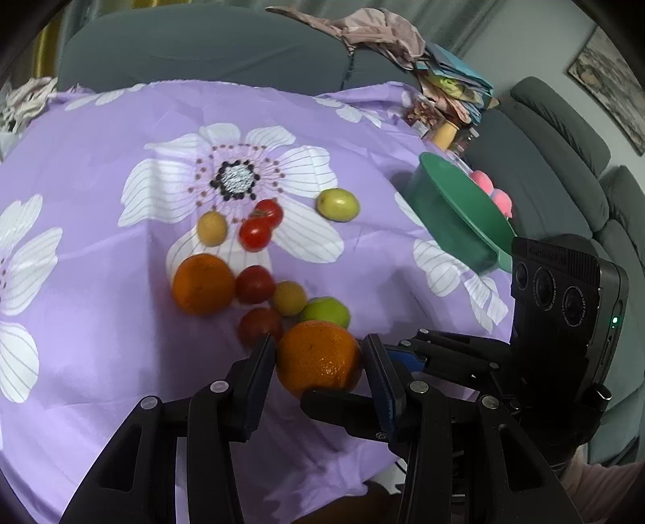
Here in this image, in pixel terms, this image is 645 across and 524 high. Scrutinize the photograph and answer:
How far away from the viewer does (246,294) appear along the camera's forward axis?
164 mm

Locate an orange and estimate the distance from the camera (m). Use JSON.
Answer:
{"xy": [319, 359], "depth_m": 0.106}

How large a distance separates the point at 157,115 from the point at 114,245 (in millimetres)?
247

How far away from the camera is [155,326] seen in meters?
0.121

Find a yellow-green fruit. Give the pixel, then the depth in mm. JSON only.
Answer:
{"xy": [338, 204], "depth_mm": 243}

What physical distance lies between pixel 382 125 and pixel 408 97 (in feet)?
0.751

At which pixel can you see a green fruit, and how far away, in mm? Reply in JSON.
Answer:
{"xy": [327, 312], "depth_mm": 163}

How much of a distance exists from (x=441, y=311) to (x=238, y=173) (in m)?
0.246

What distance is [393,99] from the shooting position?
56.7 cm

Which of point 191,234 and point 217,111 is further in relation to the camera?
point 217,111

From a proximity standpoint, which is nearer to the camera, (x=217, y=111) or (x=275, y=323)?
(x=275, y=323)

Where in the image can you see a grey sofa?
(202, 48)

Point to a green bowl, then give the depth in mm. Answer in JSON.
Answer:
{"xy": [456, 218], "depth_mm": 237}

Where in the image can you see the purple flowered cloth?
(101, 302)

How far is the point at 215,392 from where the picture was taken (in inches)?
2.84

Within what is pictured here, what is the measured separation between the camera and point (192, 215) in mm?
191

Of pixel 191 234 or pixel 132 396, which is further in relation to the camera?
pixel 191 234

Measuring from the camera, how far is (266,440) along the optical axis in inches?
4.40

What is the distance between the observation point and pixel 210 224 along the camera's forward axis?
177mm

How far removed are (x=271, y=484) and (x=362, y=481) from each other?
0.074 m

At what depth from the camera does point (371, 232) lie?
0.839ft

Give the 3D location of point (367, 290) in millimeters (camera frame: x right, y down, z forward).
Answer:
(42, 13, 224)

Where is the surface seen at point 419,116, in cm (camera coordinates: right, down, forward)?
(29.3, -47.5, 58.6)
